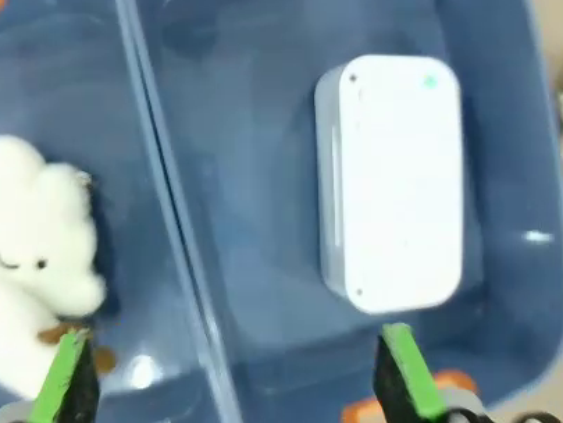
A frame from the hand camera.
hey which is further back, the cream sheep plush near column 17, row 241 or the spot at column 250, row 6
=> The spot at column 250, row 6
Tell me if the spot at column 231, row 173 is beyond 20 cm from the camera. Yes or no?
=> Yes
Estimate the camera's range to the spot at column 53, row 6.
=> 23.9 cm
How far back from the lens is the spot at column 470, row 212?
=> 32.7 cm
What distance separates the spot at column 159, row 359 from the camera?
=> 29.3 cm
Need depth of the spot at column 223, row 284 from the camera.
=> 29.4 cm
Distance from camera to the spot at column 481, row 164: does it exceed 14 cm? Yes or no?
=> Yes
